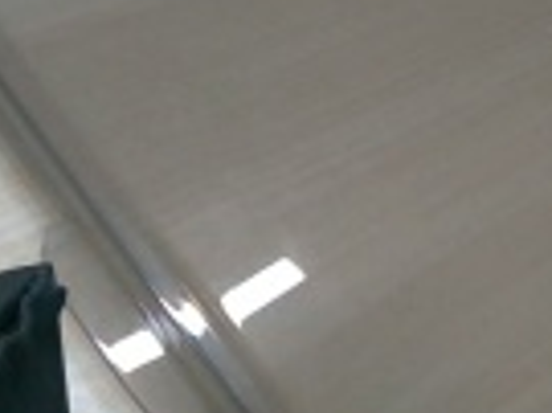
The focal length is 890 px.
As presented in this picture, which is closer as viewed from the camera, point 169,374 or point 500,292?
point 169,374

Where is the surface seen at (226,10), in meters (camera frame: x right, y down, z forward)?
(-0.010, -0.043, 0.198)

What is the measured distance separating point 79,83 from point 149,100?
0.53 inches

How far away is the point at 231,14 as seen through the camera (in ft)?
0.651

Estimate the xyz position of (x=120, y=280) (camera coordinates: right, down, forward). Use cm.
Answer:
(-2.7, 1.3, 15.5)

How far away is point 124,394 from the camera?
0.474 ft

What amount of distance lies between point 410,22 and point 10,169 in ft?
0.337

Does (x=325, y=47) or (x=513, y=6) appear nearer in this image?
(x=325, y=47)

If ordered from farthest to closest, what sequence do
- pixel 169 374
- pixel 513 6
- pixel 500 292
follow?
pixel 513 6 → pixel 500 292 → pixel 169 374

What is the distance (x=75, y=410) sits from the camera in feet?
0.461

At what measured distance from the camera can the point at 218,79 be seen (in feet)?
0.613

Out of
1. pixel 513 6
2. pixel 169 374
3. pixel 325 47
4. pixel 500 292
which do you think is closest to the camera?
pixel 169 374

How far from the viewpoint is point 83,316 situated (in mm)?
150

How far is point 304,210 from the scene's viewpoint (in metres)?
0.174

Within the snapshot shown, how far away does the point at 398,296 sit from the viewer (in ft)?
0.556

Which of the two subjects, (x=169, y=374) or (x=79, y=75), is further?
(x=79, y=75)

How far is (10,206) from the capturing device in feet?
0.517

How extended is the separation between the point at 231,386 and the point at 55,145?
2.19 inches

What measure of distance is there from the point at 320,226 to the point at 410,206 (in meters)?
0.021

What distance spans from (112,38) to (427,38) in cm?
7.5

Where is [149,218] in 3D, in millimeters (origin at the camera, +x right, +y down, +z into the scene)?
(-23, 2, 164)

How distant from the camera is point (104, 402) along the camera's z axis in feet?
0.468

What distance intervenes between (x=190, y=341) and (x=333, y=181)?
0.048 metres
